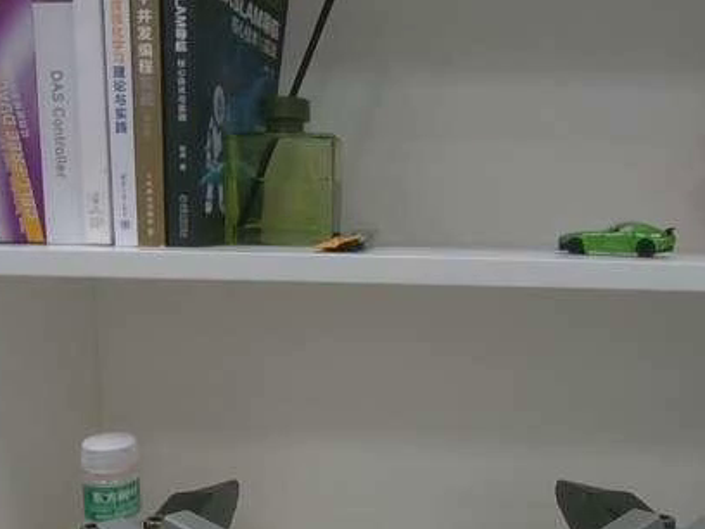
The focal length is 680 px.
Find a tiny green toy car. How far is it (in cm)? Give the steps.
Location: (617, 237)
Endpoints: (558, 237), (676, 241)
Span in pixels = √((676 − 558)² + (241 − 237)²) = 118 px
Actual span ≈ 8.2 cm
Depth = focal length × actual span / span in pixels = 680 × 8.2 / 118 = 47.3 cm
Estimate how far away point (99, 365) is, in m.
0.707
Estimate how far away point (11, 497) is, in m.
0.547
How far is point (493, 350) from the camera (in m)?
0.694
